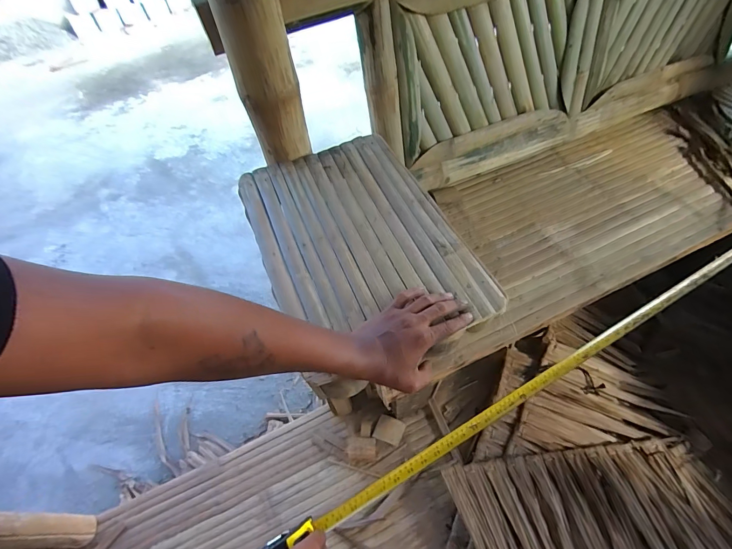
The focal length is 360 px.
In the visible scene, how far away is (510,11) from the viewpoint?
0.788 meters

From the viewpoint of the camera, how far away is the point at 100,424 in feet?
4.803

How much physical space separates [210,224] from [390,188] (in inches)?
68.55

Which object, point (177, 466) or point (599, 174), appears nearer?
point (599, 174)

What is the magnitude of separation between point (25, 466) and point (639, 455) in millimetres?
2100

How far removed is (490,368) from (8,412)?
75.30 inches

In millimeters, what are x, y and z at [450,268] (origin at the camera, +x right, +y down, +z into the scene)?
(125, -9, 534)

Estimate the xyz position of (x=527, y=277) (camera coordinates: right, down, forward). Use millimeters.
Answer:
(372, 6, 831)

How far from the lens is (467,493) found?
0.929 meters

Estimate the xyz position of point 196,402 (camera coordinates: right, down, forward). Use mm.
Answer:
(-712, 538, 1508)

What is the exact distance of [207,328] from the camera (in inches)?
10.50

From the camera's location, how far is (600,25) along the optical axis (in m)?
0.882

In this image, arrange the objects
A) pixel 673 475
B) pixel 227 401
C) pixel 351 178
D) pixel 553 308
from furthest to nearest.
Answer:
pixel 227 401 > pixel 673 475 > pixel 553 308 > pixel 351 178

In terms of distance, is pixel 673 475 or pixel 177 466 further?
pixel 177 466

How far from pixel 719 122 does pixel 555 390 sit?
3.071 feet

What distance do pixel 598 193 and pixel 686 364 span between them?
61.6 cm

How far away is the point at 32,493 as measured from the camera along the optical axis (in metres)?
1.338

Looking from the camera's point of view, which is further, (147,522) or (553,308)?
(147,522)

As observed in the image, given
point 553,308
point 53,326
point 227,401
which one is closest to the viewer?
point 53,326

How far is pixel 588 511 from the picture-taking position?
885 mm

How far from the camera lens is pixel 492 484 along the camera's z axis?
0.931m

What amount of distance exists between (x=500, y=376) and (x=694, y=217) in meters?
0.647

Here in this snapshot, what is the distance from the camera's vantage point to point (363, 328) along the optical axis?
44.7 cm
